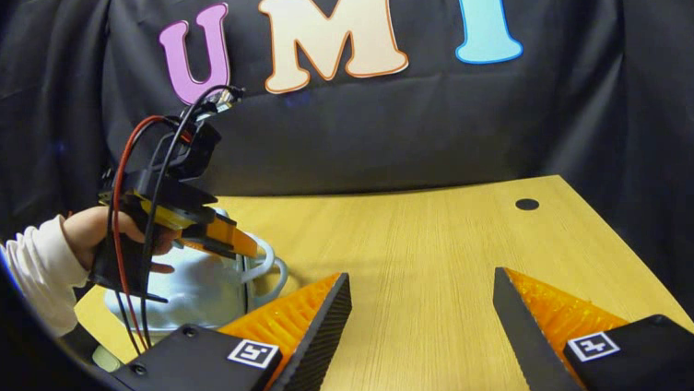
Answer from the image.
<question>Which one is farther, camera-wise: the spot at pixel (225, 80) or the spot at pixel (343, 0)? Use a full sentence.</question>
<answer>Of the pair the spot at pixel (225, 80) and the spot at pixel (343, 0), the one farther out is the spot at pixel (225, 80).</answer>
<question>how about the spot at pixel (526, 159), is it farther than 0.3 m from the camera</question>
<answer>yes</answer>
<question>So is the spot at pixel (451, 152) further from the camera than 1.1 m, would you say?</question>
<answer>no</answer>
